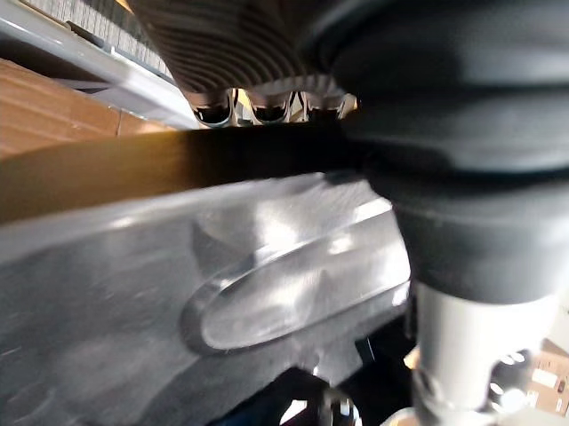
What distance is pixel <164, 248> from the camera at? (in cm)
10.5 cm.
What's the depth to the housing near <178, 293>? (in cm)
8.5 cm.
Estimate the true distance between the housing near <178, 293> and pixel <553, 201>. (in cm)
9.4 cm.
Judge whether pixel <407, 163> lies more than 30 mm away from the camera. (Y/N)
Y.
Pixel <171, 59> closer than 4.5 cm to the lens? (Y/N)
N.
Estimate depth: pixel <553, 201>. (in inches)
1.9 in.
